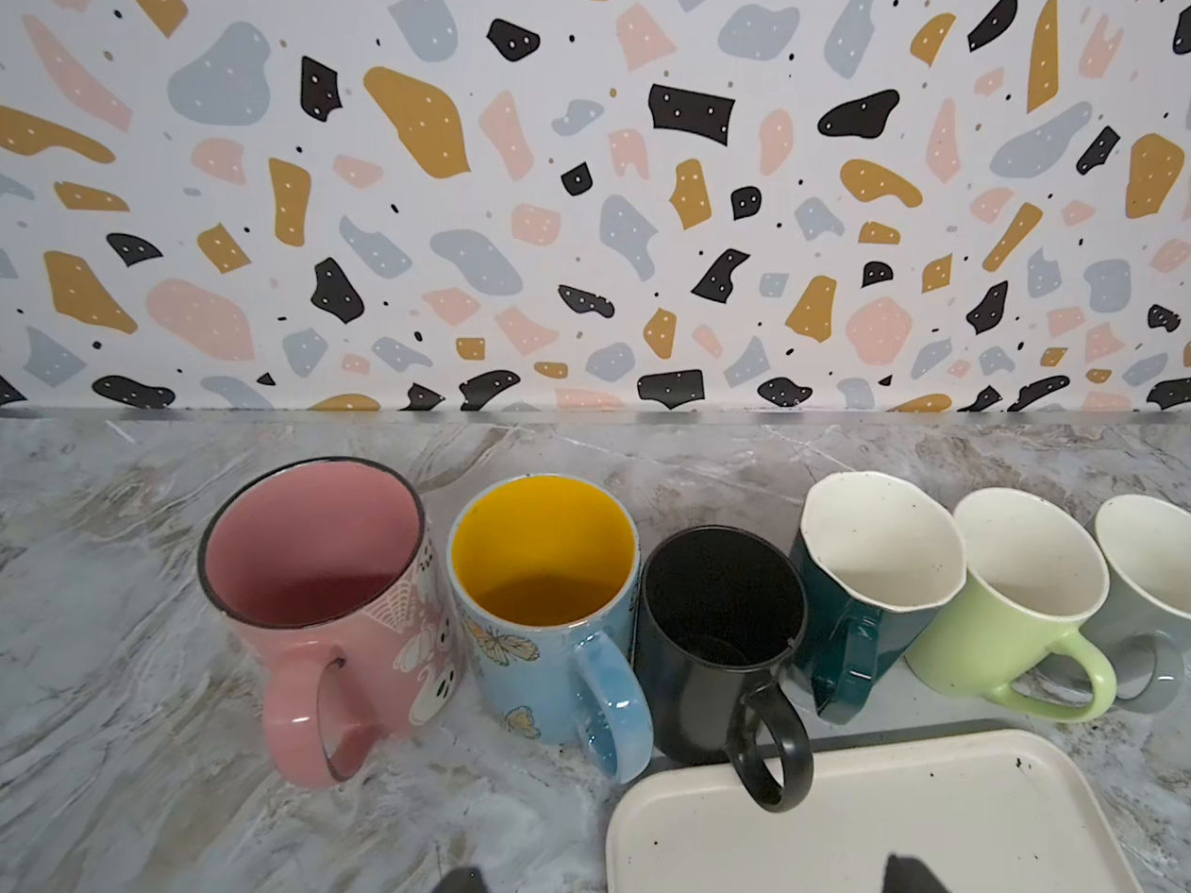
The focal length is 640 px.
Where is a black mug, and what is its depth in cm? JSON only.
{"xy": [723, 608], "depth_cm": 35.8}
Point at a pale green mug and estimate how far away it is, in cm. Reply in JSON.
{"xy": [1037, 576], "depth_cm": 36.6}
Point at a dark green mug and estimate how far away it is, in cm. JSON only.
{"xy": [880, 548], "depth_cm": 35.0}
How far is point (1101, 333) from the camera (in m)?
0.564
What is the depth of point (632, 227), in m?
0.437
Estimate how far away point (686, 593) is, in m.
0.347
